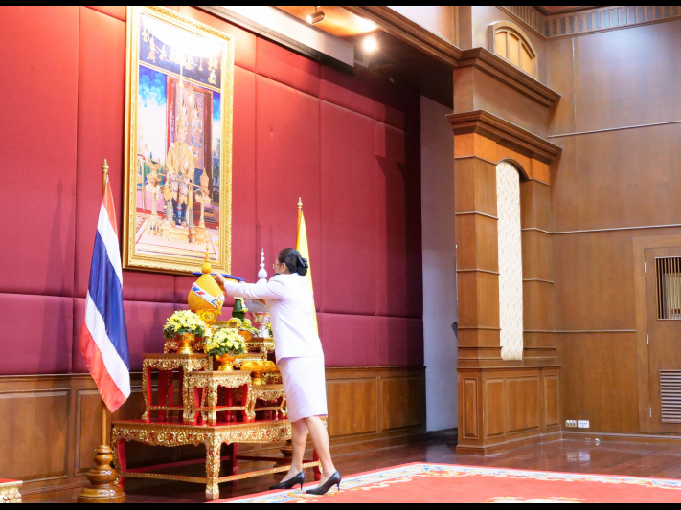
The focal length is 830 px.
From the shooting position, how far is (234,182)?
6.42 meters

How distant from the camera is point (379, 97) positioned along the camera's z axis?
27.2 feet

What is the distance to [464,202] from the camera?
774 centimetres

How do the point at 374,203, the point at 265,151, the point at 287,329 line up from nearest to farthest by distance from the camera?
1. the point at 287,329
2. the point at 265,151
3. the point at 374,203

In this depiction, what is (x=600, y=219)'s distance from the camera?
889 centimetres

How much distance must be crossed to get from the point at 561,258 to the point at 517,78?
2.03 metres

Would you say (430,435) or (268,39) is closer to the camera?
(268,39)

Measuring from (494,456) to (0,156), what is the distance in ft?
15.5

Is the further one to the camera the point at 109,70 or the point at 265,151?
the point at 265,151

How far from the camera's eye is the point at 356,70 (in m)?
7.94

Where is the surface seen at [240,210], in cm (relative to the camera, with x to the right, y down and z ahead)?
(-77, -35, 647)

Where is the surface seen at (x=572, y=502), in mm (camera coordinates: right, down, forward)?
(1248, 1336, 4502)

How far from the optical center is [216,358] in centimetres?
507

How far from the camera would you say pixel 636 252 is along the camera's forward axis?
8.67 meters

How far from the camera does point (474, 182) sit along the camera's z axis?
25.3 feet

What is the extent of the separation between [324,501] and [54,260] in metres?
2.14

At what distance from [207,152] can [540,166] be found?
4.30 metres

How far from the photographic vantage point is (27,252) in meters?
4.83

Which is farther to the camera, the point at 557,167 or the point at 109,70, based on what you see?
the point at 557,167

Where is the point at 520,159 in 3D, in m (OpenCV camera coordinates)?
(1.86, -0.99, 8.63)

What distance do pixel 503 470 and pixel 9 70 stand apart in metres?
4.31

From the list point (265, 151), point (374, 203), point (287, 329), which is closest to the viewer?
point (287, 329)

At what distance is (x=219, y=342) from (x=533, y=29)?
19.0ft
